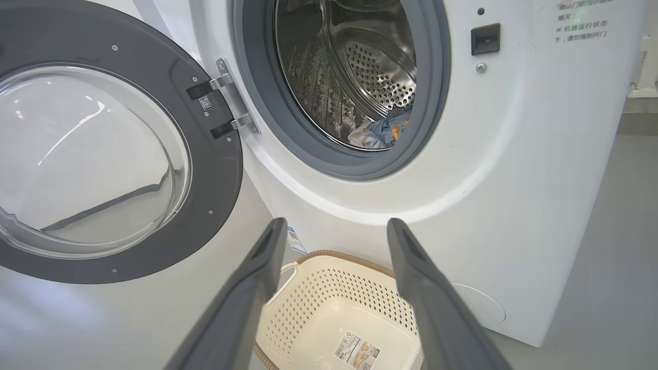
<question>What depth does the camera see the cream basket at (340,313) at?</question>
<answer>I'd say 51.0 centimetres.</answer>
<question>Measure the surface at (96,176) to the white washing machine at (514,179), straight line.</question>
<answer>It's about 49.5 centimetres.</answer>
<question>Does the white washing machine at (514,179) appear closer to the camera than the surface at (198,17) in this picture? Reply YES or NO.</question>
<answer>YES</answer>
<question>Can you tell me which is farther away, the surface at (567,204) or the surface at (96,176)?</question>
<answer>That's the surface at (96,176).</answer>
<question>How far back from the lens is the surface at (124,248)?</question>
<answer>Roughly 36.3 centimetres.</answer>
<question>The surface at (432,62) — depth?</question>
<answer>It's roughly 22.1 centimetres from the lens.</answer>
